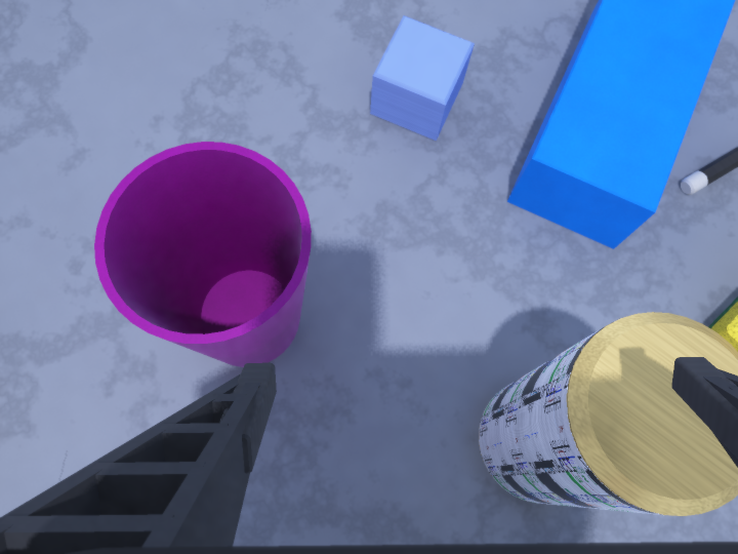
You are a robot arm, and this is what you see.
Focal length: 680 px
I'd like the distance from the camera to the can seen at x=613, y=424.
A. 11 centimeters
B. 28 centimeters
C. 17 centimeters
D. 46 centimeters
C
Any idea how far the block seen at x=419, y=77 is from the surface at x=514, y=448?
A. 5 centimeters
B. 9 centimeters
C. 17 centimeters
C
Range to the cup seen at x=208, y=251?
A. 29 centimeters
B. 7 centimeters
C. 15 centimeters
A
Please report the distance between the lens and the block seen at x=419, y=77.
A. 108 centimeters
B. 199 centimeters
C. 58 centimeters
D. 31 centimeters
D
